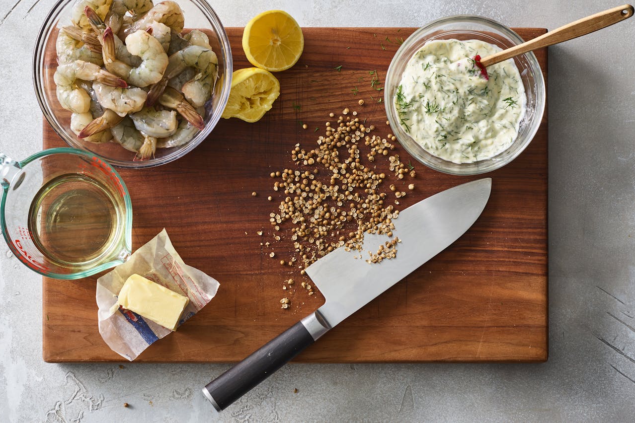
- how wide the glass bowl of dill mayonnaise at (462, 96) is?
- Measured across, the glass bowl of dill mayonnaise at (462, 96) comes to 145 mm.
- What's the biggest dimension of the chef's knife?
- The longest visible dimension of the chef's knife is 333 mm.
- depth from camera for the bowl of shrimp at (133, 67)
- The depth of the bowl of shrimp at (133, 67) is 598 mm.
